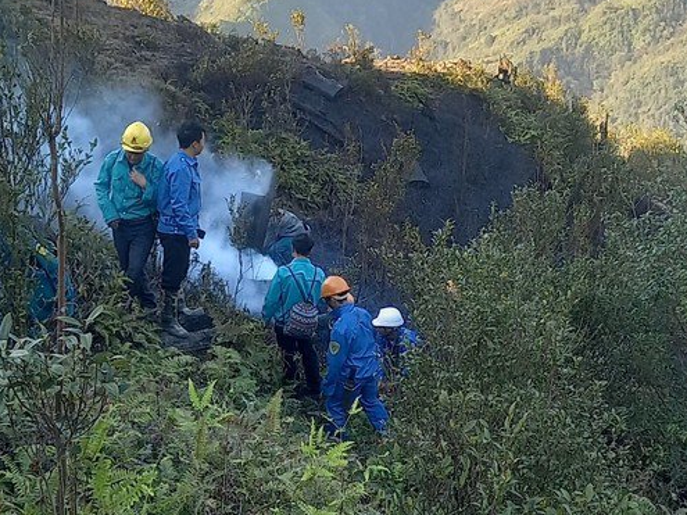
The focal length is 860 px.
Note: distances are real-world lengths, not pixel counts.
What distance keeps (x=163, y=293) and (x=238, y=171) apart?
404 cm

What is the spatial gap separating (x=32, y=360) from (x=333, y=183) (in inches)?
354

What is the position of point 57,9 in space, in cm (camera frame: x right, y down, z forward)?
(-136, -118, 408)

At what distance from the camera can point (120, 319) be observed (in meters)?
6.35

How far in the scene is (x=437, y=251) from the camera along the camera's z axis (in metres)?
6.34

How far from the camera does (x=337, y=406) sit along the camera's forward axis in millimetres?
6518

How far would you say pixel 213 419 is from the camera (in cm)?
425

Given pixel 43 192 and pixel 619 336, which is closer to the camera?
pixel 43 192

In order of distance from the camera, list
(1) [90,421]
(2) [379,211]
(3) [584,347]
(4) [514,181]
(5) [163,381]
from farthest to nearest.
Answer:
(4) [514,181], (2) [379,211], (3) [584,347], (5) [163,381], (1) [90,421]

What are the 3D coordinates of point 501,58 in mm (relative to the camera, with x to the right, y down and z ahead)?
(3092, -3879, 16864)

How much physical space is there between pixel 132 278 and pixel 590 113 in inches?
514

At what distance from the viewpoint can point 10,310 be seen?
5083mm

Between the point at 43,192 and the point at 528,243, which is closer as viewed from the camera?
the point at 43,192

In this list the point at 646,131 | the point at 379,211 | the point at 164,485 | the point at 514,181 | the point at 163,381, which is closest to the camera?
the point at 164,485

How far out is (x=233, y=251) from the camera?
889 cm

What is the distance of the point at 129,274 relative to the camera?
22.2 ft

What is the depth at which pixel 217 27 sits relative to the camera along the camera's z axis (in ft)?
49.9

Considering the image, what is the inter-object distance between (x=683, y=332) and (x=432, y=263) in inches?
103

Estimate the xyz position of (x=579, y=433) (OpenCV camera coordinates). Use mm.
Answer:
(1354, 1012, 4923)

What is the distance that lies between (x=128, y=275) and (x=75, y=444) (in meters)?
3.68

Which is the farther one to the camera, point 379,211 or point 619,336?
point 379,211

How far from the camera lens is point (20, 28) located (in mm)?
6594

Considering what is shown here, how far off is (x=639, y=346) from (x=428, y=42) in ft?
38.1
